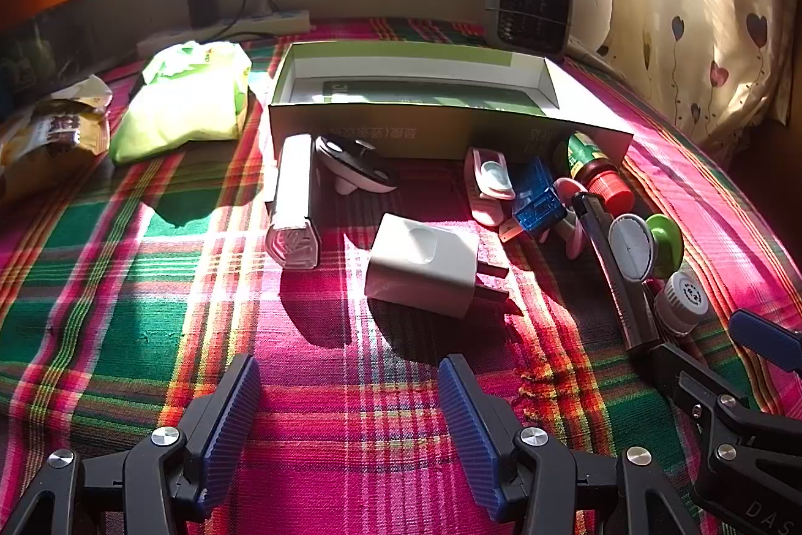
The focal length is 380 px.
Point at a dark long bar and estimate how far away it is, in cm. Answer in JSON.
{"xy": [614, 276], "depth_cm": 13.4}
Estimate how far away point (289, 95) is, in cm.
26.7
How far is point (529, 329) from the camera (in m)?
0.136
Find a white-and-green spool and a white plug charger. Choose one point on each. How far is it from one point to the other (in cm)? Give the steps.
White-and-green spool: pixel (647, 244), depth ≈ 13.2 cm
White plug charger: pixel (420, 266), depth ≈ 13.2 cm
Gap across the image ≈ 11.0 cm
Depth gap = 13.2 − 13.2 = 0.0 cm
Total distance = √(gap across the image² + depth gap²) = √(11.0² + 0.0²) = 11.0 cm
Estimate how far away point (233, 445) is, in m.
0.086
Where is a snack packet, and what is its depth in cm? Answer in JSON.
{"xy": [50, 143], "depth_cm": 19.4}
